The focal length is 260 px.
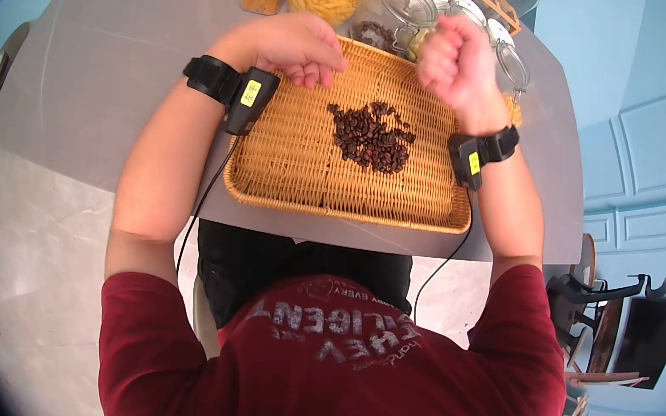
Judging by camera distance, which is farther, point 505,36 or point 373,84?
point 505,36

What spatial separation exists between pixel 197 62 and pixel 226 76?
3.3 cm

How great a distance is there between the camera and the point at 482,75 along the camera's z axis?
8.56 inches

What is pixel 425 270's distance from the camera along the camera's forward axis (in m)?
1.33

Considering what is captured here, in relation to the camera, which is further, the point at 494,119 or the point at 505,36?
the point at 505,36

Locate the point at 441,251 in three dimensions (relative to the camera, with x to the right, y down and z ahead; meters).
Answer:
(0.175, 0.073, 0.395)

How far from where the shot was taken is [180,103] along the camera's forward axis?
0.19m

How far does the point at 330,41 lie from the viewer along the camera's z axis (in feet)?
0.88

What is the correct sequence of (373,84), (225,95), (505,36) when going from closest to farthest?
(225,95), (373,84), (505,36)

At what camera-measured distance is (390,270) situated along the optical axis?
584 mm

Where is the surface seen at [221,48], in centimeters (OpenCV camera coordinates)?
(-10.8, -14.7, 19.5)

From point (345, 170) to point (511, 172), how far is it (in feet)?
0.71

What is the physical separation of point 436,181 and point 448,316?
123.0 centimetres

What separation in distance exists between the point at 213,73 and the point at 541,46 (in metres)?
1.17

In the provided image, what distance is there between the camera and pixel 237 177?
11.91 inches

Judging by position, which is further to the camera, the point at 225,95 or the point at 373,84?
the point at 373,84

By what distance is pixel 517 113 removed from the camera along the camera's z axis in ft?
1.50

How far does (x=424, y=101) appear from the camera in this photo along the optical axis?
39.4 cm

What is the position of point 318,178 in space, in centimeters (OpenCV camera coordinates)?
(-1.8, -3.8, 33.4)

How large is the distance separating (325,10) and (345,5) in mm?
30

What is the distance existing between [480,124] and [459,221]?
0.587 ft

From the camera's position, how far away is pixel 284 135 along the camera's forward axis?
322 millimetres

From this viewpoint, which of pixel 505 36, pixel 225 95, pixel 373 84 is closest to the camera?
pixel 225 95
